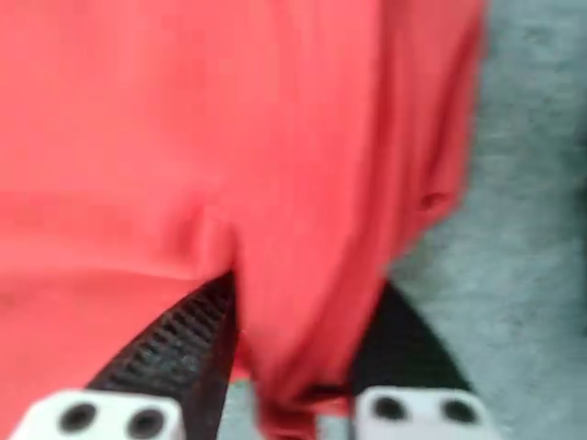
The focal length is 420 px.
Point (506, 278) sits 11.5 cm from the camera.
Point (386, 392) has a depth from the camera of 7.9 cm.
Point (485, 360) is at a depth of 13.1 cm.
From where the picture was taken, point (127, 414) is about 7.3 cm away.
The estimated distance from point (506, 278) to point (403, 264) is 2.9 cm.
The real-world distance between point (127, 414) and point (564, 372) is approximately 13.1 cm.
